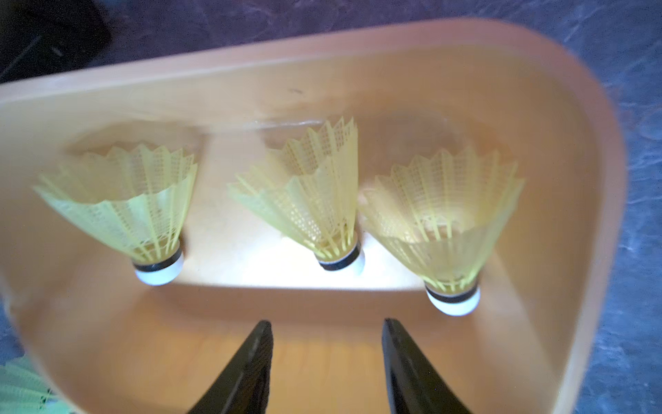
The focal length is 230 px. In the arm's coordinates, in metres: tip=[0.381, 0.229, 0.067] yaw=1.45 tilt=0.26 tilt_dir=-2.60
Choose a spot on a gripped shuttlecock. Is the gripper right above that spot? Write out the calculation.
Gripped shuttlecock: at (311, 200)
Spot straight below the gripper: (342, 263)
Offset right in the image ≈ -0.009 m
Offset up in the image ≈ 0.050 m
Image right, in the arm's axes = (cos(yaw), sin(yaw)) = (cos(1.45), sin(1.45)) = (0.121, 0.993)
Image up, in the arm's axes = (-sin(yaw), cos(yaw)) = (-0.993, 0.121)
Move = offset right × image right + offset up × image up = -0.009 × (0.121, 0.993) + 0.050 × (-0.993, 0.121) = (-0.051, -0.003) m
Goal = tip + move = (0.381, 0.229) + (-0.051, -0.003) = (0.330, 0.226) m
Length of the move = √((-0.051)² + (-0.003)²) = 0.051 m
Lined up (within 0.02 m)? 0.051 ≥ 0.02, so no
